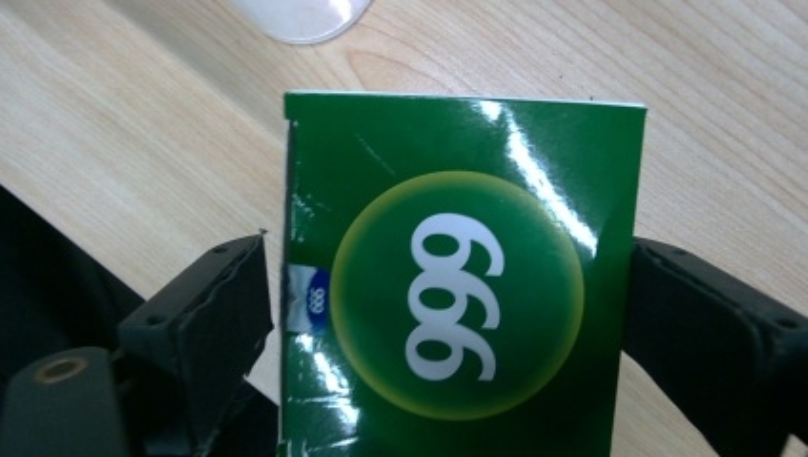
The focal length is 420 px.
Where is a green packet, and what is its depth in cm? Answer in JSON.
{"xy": [464, 195], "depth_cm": 7.9}
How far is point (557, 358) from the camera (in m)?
0.082
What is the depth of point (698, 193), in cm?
15.8
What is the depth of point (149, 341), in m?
0.060
